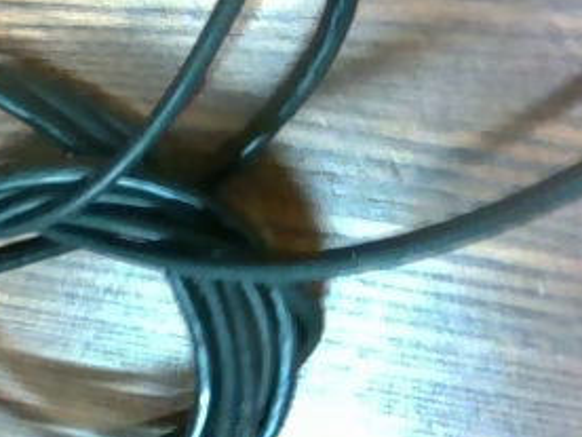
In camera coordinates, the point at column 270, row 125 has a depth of 12 cm.
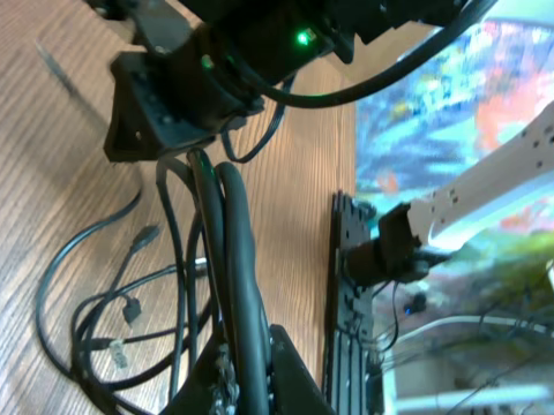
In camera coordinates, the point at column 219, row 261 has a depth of 8 cm.
